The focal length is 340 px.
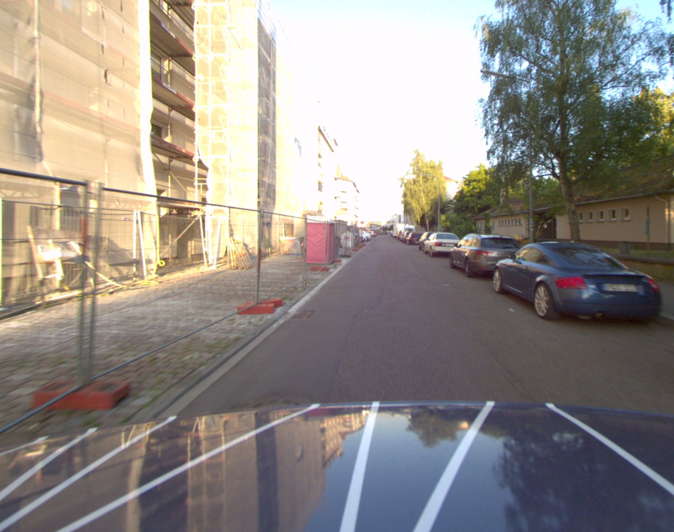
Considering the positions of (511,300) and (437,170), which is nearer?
(511,300)

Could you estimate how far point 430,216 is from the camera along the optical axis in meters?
60.1

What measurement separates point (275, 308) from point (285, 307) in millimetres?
625

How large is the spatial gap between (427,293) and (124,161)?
1095cm

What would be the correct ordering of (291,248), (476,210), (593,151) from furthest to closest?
(476,210), (291,248), (593,151)

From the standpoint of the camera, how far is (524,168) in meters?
16.5

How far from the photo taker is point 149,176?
10819 mm

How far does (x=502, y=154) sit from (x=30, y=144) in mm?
18000

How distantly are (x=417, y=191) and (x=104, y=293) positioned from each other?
5591 cm

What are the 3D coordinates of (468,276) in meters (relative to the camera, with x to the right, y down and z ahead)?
(4.26, 0.34, 10.49)

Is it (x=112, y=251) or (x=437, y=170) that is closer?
(x=112, y=251)

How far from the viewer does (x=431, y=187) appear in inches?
2325

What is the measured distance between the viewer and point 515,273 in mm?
6645

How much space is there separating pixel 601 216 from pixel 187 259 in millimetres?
25756

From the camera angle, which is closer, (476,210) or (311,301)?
(311,301)

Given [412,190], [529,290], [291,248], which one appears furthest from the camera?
[412,190]

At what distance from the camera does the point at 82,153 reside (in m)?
10.6

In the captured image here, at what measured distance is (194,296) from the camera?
9077 millimetres

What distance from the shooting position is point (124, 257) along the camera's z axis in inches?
489

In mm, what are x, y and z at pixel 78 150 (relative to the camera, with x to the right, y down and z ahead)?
(-7360, -3379, 10446)

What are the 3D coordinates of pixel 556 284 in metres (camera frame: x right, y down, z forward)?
(3.60, 0.30, 5.19)

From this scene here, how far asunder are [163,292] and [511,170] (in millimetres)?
16009

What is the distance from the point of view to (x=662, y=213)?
1601cm
